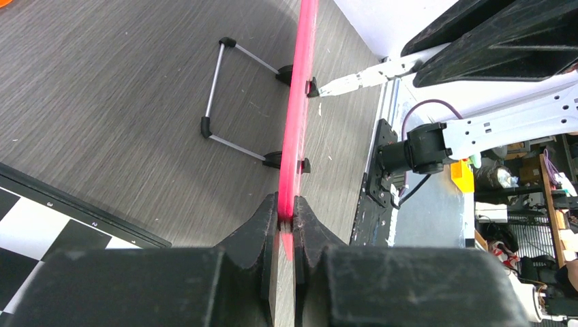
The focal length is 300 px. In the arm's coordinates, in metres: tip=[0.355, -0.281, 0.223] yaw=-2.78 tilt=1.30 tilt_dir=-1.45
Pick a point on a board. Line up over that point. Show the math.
Board: at (51, 224)
Going straight down, the gripper lands at: (154, 233)
Gap right in the picture ≈ -0.086 m
Gap up in the picture ≈ -0.001 m
Picture right, in the arm's axes = (cos(yaw), sin(yaw)) = (cos(-2.78), sin(-2.78)) = (-0.935, -0.354)
Picture up, in the arm's axes = (-sin(yaw), cos(yaw)) = (0.354, -0.935)
Move = gap right × picture right + gap up × picture up = -0.086 × (-0.935, -0.354) + (-0.001) × (0.354, -0.935) = (0.080, 0.031) m
New position = tip + move = (0.355, -0.281) + (0.080, 0.031) = (0.435, -0.250) m
Distance to move = √(0.080² + 0.031²) = 0.086 m
Already lined up (within 0.02 m)? 0.086 ≥ 0.02, so no
